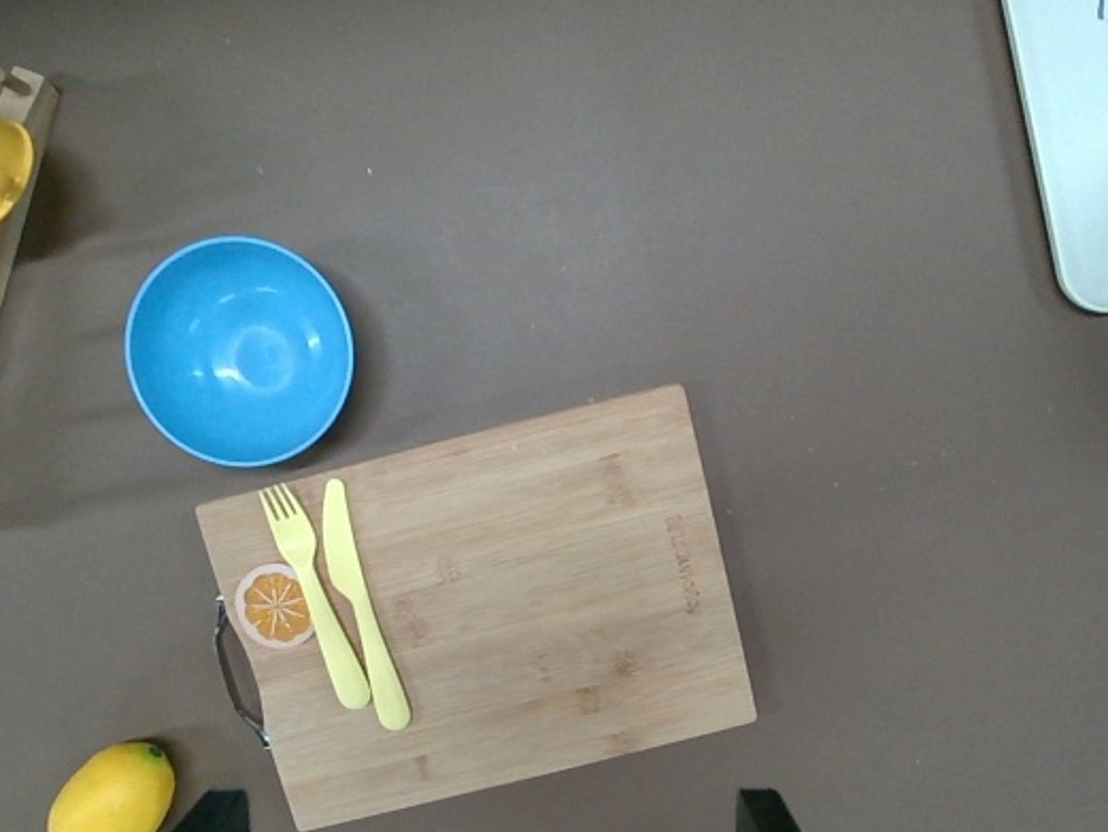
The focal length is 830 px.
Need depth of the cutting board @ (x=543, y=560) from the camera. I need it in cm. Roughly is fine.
54 centimeters
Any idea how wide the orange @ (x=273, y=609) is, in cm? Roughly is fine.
5 centimeters
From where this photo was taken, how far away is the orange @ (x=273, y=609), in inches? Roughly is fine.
21 inches
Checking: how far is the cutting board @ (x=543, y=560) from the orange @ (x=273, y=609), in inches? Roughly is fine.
7 inches
